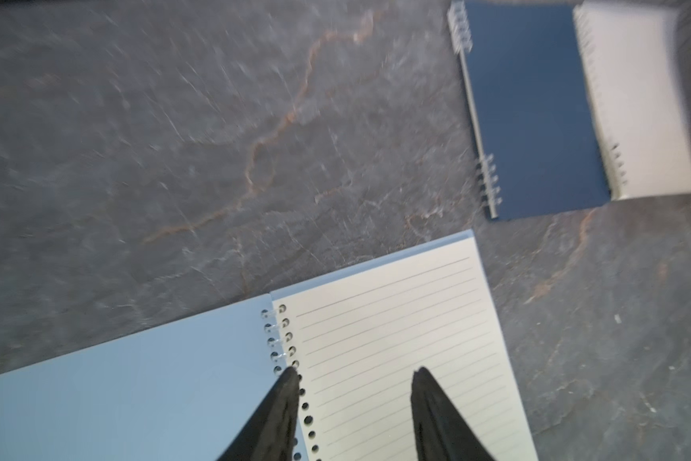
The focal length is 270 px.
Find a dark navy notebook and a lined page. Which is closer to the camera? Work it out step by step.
Dark navy notebook: at (515, 44), depth ≈ 28.2 cm
Lined page: at (406, 316), depth ≈ 22.0 cm
Compare the depths: 22.0 < 28.2
Closer to the camera: lined page
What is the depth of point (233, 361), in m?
0.188
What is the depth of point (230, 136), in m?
0.207
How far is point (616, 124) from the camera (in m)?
0.299
